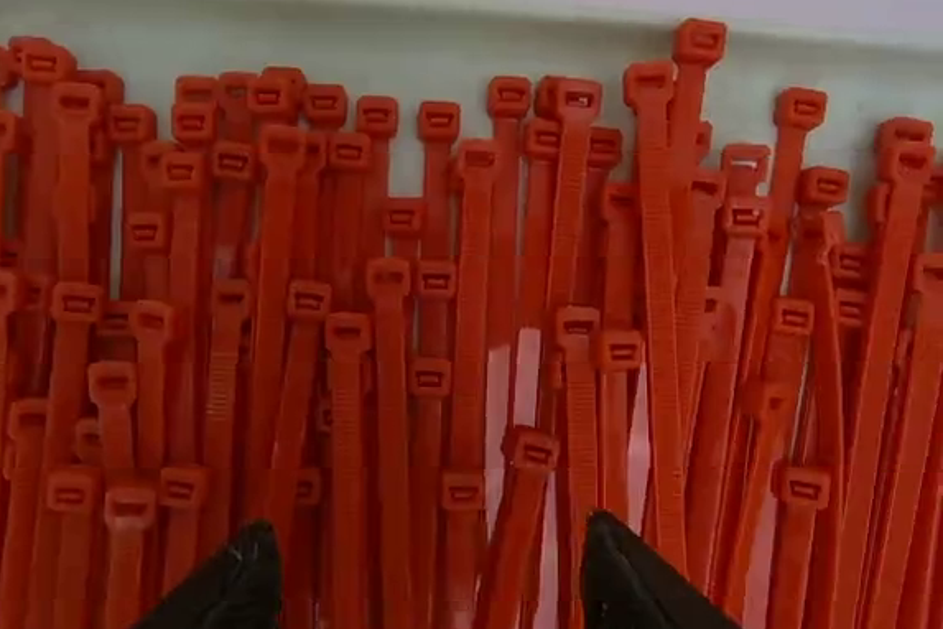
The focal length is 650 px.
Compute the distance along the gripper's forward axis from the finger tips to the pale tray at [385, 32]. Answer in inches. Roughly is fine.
approx. 3 inches

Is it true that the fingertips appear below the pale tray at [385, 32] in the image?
yes

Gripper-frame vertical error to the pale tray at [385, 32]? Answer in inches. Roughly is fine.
up by 3 inches

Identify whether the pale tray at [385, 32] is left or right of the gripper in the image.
left

